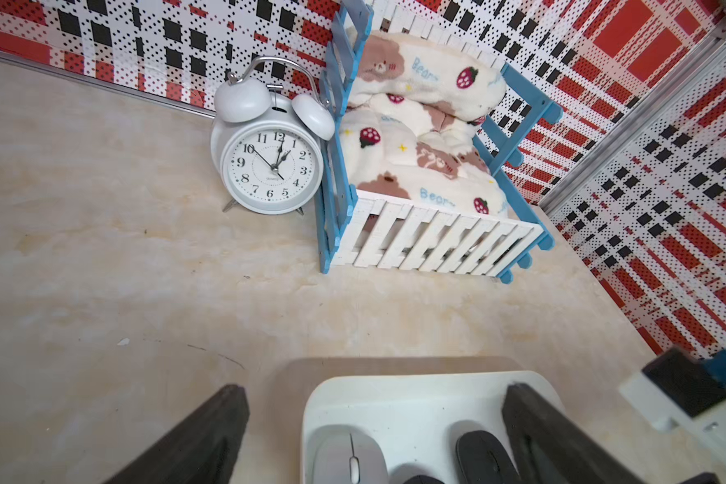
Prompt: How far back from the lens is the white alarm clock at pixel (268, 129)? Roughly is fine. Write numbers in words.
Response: twenty-seven centimetres

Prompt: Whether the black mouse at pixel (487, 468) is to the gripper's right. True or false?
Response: true

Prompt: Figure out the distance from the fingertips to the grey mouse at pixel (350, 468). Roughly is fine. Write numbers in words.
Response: fourteen centimetres

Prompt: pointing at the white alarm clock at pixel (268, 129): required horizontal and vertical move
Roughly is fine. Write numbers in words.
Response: ten centimetres left, six centimetres up

